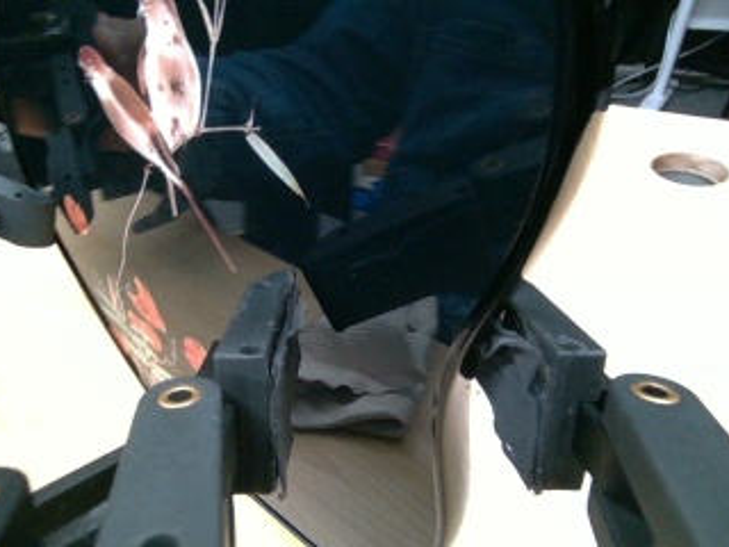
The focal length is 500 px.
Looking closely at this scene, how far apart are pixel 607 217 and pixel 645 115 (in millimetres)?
158

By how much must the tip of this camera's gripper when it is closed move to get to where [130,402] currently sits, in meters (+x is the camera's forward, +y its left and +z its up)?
(0.144, 0.128, -0.062)

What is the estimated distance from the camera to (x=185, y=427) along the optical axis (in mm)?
60

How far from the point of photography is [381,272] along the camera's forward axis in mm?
87

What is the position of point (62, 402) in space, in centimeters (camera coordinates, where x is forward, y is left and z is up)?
(26.1, 16.5, -7.0)

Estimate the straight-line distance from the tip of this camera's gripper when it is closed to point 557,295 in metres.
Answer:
0.20

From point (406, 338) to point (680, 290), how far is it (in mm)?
254

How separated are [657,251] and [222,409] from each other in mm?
310

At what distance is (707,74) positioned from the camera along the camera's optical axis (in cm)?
176.2

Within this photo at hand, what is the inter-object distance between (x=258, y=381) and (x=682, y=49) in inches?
84.60

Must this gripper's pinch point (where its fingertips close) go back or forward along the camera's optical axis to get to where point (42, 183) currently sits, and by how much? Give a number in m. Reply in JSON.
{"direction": "forward", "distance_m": 0.072}

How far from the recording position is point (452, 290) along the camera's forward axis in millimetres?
81

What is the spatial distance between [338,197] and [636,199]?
1.051ft

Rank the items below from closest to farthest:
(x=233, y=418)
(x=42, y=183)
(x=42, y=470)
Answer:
(x=233, y=418) < (x=42, y=183) < (x=42, y=470)

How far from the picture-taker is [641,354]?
25.0 cm

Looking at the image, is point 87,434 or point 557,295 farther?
point 557,295

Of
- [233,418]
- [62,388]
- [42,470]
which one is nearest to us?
[233,418]

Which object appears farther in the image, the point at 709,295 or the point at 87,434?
the point at 709,295

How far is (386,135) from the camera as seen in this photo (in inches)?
3.10

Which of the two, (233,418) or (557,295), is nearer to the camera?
(233,418)

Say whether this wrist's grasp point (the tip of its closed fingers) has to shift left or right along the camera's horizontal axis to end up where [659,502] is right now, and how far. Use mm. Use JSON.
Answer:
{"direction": "right", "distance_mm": 27}

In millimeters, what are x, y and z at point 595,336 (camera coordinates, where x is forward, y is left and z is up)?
(261, -119, -32)

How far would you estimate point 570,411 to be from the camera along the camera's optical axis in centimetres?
7.2

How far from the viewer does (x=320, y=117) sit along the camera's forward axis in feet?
0.28

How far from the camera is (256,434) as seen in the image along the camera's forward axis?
7.1cm

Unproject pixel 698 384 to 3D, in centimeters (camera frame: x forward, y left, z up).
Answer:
(23.5, -15.5, -5.1)
